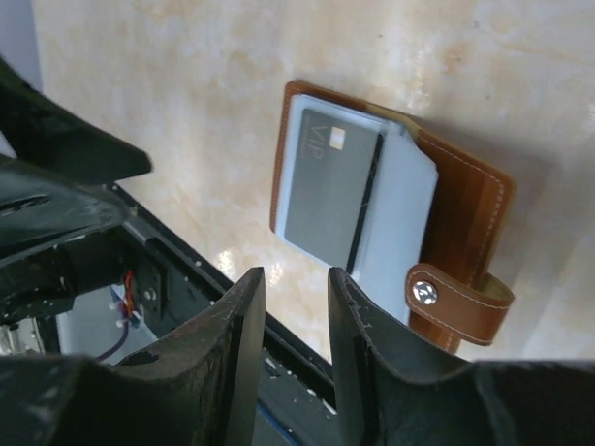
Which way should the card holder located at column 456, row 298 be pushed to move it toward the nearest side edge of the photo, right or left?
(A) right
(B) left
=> A
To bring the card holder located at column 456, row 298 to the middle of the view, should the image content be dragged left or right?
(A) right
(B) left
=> B
